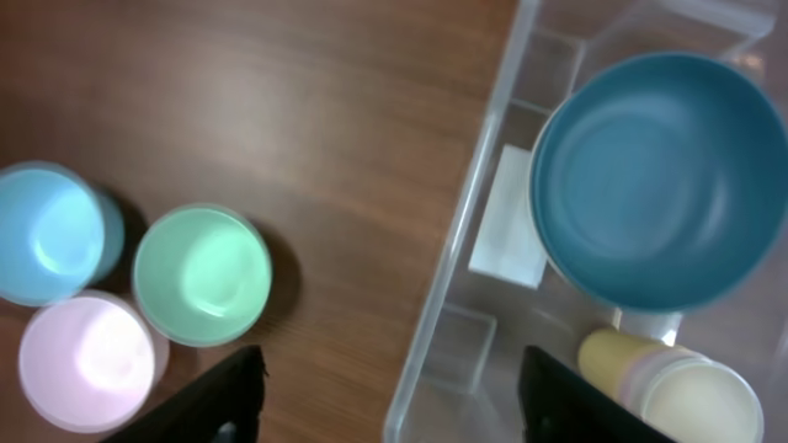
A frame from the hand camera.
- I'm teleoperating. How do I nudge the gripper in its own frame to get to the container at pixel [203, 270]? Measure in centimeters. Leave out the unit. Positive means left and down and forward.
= (18.5, 14.0, 25.6)
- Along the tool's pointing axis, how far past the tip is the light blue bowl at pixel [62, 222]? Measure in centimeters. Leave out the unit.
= 27.5
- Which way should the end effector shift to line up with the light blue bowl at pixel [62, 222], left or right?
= left
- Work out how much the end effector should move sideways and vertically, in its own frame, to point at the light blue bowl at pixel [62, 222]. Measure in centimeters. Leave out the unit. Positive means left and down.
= (32.4, 9.7)
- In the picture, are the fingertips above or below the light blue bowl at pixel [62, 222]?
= below
